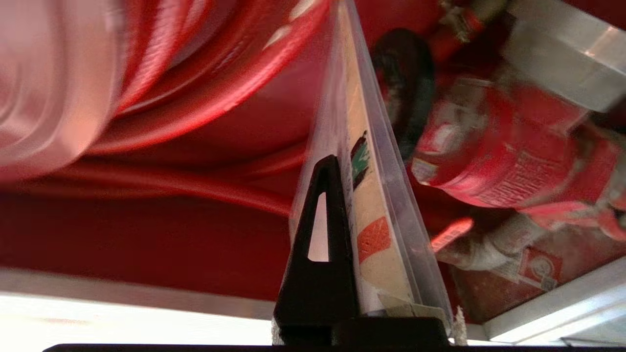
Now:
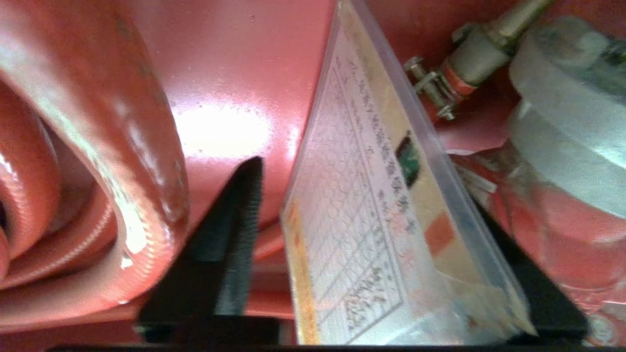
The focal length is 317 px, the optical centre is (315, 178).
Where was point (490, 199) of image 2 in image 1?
[493, 93]
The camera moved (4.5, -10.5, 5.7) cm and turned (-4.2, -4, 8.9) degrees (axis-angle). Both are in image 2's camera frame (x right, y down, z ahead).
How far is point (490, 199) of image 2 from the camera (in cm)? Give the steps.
In image 1: (493, 93)
Lens distortion: small
Corrected for the turn = (493, 93) rotated by (4.2, 4, -8.9) degrees = (510, 33)
Disparity in y = 33 - 199 = -166 px
Pixels from centre = 33 - 178 = -145 px
Depth = (focal length * move down - pixels from centre * move ahead) / disparity = (317 * (-10.5) - (-145) * 5.7) / (-166) = (-3328.5 - (-826.5)) / (-166) = -2502 / (-166) = 15.1 cm
